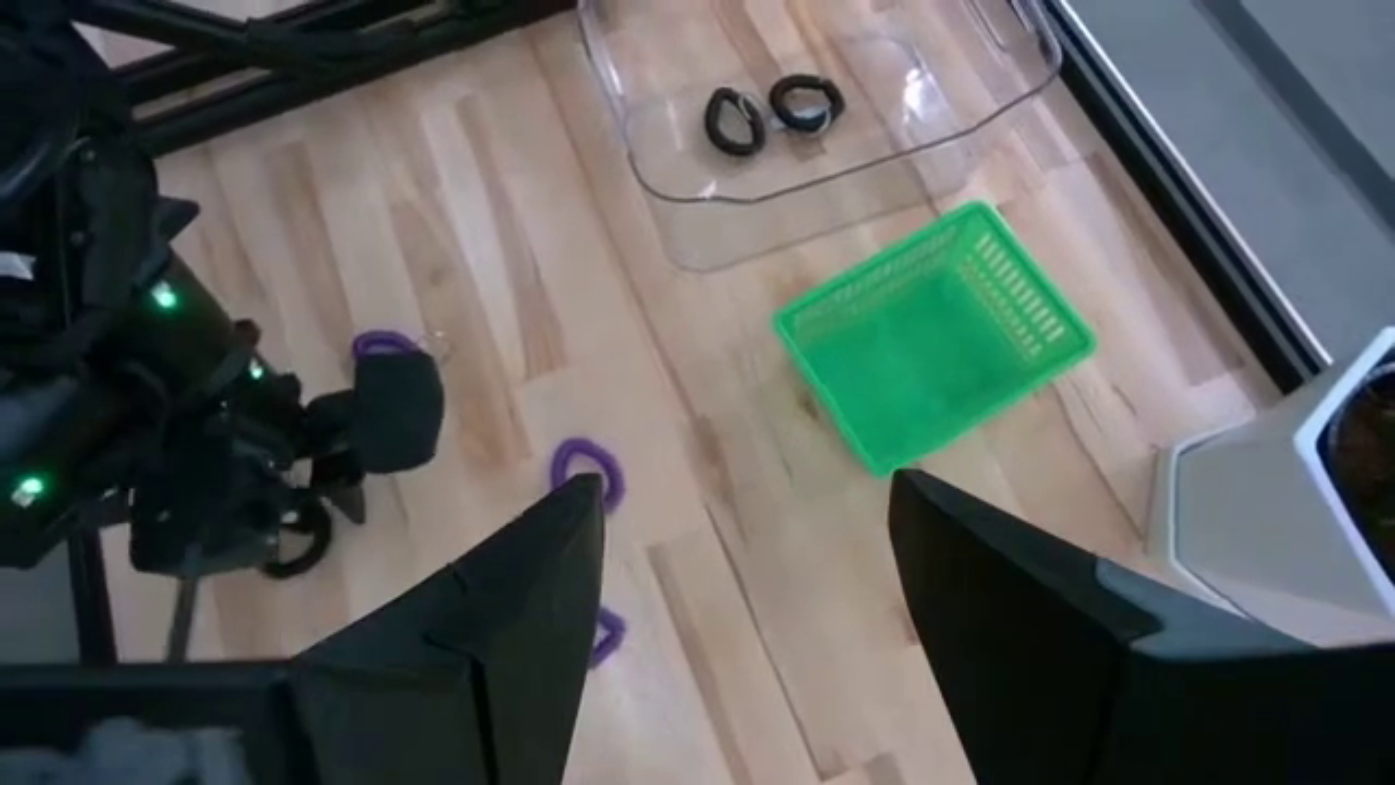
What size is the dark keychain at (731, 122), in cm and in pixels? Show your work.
Real size ≈ 4.2 cm
Opposite edges: (705, 122), (763, 122)
Size in pixels = 763 - 705 = 58 px
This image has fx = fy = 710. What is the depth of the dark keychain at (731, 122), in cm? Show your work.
Depth = focal length × real size / size in pixels = 710 × 4.2 / 58 = 51.4 cm
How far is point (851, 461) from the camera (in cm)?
44.2
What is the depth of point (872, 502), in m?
0.434
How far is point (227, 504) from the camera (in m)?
0.300
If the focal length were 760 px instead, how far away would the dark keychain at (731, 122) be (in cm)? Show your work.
Depth = focal length × real size / size in pixels = 760 × 4.2 / 58 = 55.0 cm
